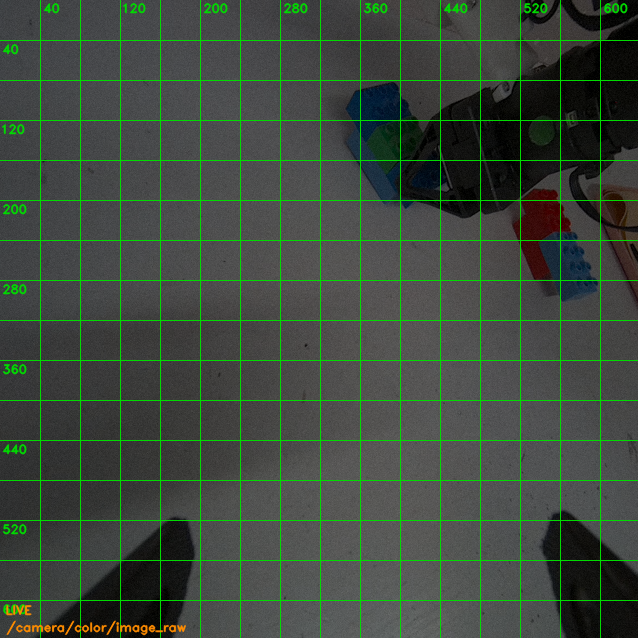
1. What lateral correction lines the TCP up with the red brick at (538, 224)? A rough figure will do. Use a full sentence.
To be in line with the red brick at (538, 224), the fingertips should slide 18 cm to the right.
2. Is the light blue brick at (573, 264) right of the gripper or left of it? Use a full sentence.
Horizontally, the light blue brick at (573, 264) is offset from the gripper to the right.
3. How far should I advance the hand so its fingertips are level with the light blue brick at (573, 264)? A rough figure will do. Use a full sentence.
Measured along the approach axis, the fingertips are short of the light blue brick at (573, 264) by 28 cm.
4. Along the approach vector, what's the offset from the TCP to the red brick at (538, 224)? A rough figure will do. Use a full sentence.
Only counting the approach direction, the red brick at (538, 224) is forward of the fingertip plane by 32 cm.
